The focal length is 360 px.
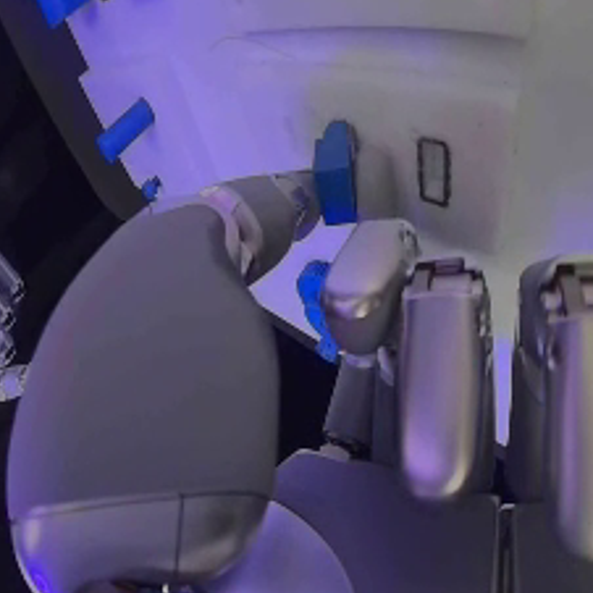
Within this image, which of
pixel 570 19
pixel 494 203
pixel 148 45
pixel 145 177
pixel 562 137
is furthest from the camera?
pixel 145 177

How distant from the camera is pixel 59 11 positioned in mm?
162

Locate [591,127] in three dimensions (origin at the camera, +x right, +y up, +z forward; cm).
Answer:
(8.2, 3.6, 7.4)

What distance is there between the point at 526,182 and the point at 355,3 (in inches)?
2.77

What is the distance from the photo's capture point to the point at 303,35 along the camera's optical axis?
11.5 cm

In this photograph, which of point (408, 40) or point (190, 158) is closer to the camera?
point (408, 40)

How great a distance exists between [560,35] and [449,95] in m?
0.04

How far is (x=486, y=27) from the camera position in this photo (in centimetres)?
7.2

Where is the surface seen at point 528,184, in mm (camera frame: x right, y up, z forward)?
(75, 28, 99)

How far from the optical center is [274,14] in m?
0.11

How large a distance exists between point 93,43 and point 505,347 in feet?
1.00

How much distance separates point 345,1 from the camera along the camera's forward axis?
0.300ft

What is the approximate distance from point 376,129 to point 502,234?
5.5 centimetres

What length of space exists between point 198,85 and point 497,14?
0.487 feet

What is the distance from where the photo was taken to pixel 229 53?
0.14 m

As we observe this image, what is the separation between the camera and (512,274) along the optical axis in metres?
0.13

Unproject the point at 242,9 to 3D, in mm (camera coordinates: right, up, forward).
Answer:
(-21, 85, 115)

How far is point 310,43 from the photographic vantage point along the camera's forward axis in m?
0.12

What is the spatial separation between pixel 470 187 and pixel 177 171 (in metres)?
0.19

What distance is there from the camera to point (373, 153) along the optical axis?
12.4 cm

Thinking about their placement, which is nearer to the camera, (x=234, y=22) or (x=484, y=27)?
(x=484, y=27)

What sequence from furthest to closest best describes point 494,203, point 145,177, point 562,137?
point 145,177, point 494,203, point 562,137

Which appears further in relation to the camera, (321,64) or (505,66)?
(321,64)
